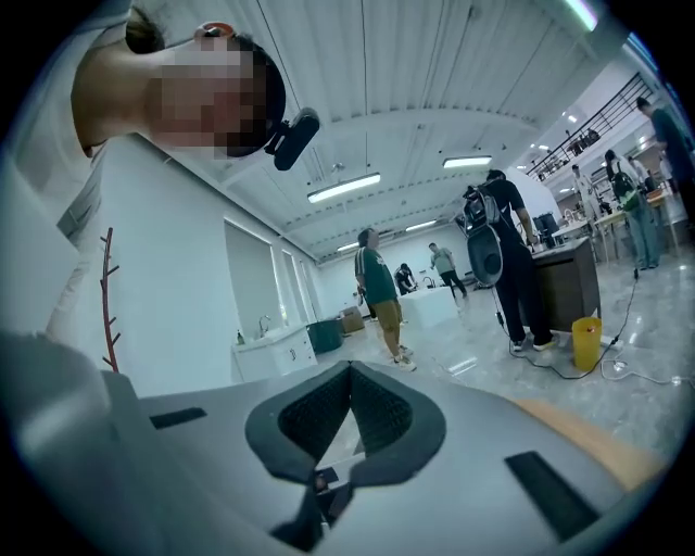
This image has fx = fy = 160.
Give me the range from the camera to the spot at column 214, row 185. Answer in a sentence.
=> I'd say 1.4 metres.
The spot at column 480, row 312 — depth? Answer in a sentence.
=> It's about 2.3 metres away.
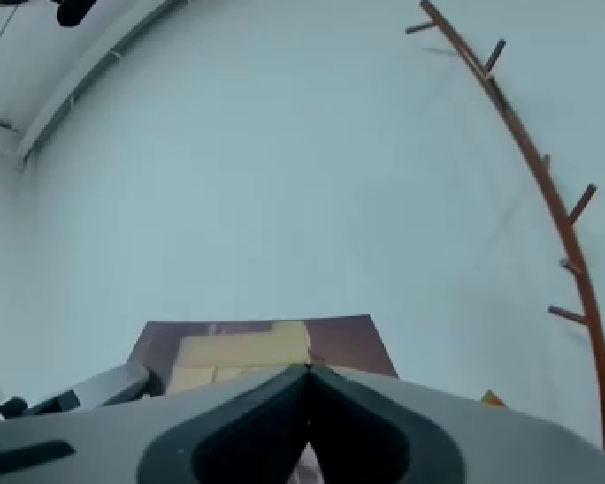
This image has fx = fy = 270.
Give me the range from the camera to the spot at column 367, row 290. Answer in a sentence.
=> I'd say 0.7 metres.
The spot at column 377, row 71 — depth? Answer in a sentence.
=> It's about 0.7 metres away.
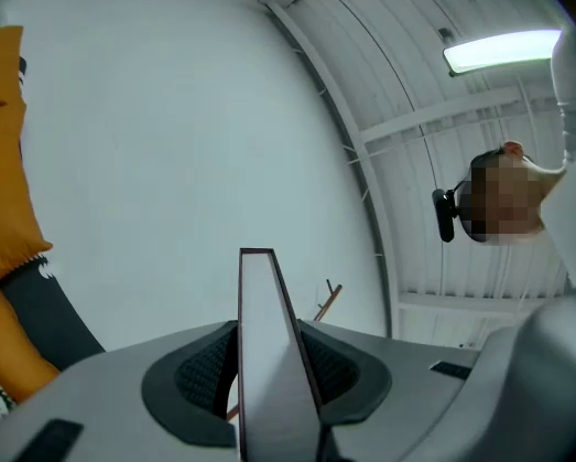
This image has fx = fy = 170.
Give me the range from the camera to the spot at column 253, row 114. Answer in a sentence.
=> I'd say 0.8 metres.
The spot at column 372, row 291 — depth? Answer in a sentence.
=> It's about 1.6 metres away.
